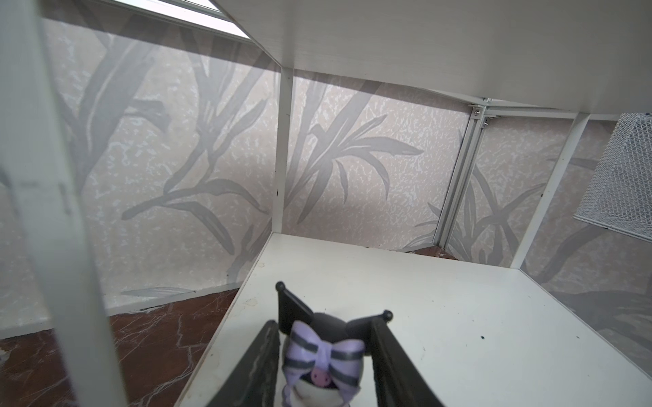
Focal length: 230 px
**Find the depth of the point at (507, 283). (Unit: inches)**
9.2

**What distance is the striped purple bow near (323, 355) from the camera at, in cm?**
8.5

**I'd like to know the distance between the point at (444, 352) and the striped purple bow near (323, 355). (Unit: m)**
0.111

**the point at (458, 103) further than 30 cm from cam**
Yes

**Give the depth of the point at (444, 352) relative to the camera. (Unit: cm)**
15.2

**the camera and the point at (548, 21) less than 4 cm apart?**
No

